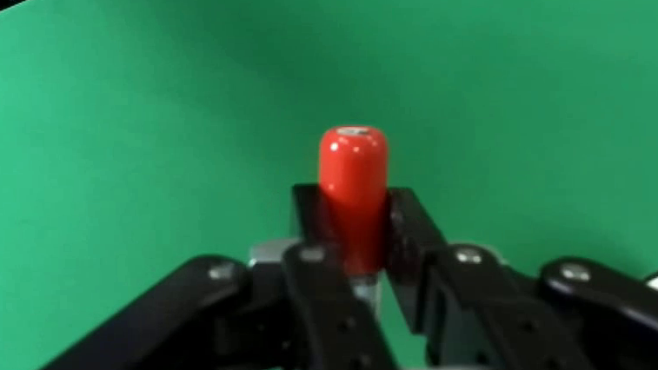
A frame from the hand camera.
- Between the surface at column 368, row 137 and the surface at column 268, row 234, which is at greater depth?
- The surface at column 268, row 234 is the farther one.
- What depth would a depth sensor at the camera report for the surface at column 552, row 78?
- The camera is 394 mm from the surface at column 552, row 78.
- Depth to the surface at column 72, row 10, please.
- The depth is 390 mm.
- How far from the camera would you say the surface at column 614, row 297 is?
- Depth: 121 mm.
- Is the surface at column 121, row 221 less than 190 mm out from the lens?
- nope
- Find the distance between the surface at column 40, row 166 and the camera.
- That's 356 mm.
